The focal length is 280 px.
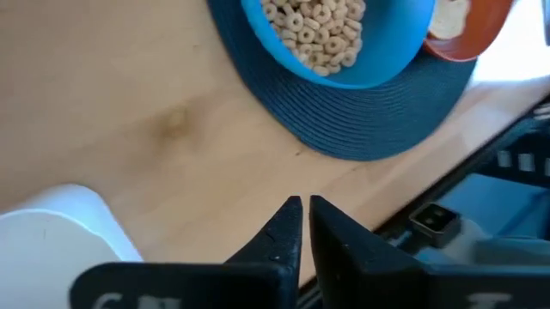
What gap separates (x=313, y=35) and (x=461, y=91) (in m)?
0.285

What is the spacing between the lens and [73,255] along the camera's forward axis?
0.558 feet

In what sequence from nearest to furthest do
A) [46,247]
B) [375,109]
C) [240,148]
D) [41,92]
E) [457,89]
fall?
[46,247] < [41,92] < [240,148] < [375,109] < [457,89]

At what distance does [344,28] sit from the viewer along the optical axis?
0.257 meters

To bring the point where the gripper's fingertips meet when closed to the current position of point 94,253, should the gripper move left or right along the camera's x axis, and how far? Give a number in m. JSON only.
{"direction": "left", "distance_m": 0.126}

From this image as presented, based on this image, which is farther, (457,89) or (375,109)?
(457,89)

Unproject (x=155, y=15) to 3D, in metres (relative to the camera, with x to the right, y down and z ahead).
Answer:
(-0.093, -0.108, 0.208)

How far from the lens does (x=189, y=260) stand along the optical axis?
26.1 centimetres

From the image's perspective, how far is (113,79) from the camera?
204 mm

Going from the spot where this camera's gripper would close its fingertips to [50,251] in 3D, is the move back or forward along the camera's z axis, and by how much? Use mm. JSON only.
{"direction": "forward", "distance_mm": 55}

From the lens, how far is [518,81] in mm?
471

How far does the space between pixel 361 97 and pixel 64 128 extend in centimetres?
27.5

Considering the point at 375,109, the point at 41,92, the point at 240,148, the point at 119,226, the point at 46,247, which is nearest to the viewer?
the point at 46,247

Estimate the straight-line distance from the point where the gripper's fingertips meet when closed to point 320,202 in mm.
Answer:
12

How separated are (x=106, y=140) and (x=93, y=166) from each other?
0.022 metres

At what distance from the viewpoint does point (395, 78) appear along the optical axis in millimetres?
330

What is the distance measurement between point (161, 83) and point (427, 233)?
0.313 metres

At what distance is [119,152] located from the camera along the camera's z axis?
21.6cm

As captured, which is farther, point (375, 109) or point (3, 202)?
point (375, 109)

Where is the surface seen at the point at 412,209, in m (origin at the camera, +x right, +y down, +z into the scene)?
(0.189, 0.073, 0.386)

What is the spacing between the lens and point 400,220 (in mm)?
367

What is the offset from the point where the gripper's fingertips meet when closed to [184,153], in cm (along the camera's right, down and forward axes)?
(-9.0, -2.3, 12.9)

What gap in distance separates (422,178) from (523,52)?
0.294 m

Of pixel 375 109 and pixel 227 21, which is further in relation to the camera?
pixel 375 109

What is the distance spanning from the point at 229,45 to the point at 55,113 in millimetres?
139

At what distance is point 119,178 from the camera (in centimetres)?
22.0

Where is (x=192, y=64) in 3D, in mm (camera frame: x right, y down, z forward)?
(-69, -76, 227)
